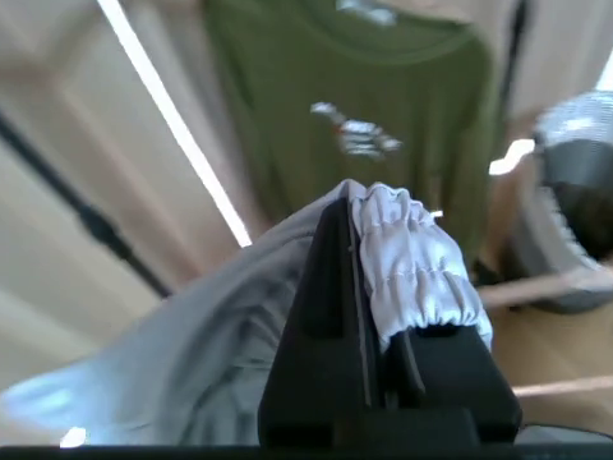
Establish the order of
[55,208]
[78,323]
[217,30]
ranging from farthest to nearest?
[78,323], [55,208], [217,30]

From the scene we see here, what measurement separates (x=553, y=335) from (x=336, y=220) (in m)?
1.279

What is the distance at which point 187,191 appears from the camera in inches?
32.03

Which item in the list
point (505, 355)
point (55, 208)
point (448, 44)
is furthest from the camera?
point (505, 355)

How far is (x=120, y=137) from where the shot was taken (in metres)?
0.698

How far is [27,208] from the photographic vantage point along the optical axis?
0.699 metres

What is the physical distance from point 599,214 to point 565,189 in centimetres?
12.7

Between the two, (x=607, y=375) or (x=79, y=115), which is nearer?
(x=79, y=115)

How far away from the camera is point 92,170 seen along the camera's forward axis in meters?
0.730

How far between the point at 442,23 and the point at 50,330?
2.970 ft

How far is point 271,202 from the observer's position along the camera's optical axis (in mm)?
910

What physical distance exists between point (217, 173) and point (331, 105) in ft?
0.969

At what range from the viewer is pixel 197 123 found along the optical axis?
0.712 meters

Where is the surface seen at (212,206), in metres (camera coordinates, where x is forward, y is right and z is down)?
(0.867, -0.190, -0.049)

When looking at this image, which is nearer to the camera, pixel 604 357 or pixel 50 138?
pixel 50 138

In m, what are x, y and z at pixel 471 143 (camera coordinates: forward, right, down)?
(0.525, 0.212, -0.111)

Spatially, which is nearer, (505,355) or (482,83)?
(482,83)

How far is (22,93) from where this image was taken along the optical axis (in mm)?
595

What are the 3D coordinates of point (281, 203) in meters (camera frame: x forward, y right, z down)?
(0.894, -0.052, -0.057)

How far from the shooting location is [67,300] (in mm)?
867

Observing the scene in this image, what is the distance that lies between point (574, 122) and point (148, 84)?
1.079 meters

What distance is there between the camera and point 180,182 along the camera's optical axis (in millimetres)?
793

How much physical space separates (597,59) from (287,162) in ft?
3.486
